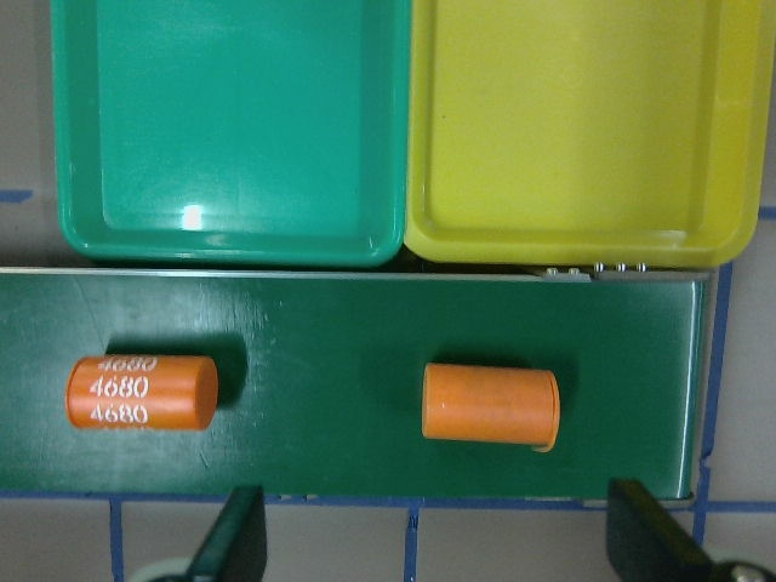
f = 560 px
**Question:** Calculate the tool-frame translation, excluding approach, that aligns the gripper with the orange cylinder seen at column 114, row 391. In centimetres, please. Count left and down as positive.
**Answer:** (18.7, 2.7)

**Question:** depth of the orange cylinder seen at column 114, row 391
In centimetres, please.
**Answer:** 35.7

